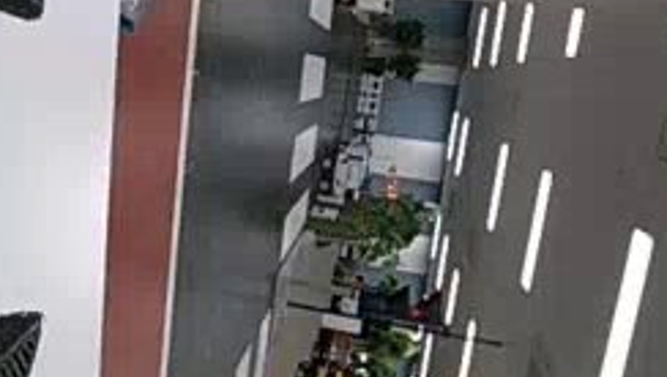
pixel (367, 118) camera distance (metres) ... 12.40
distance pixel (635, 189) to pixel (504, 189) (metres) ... 4.18
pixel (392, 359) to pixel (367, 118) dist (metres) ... 4.94
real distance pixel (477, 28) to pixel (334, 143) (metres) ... 3.57
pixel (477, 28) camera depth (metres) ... 11.45
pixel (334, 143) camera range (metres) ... 10.77
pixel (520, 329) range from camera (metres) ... 6.49
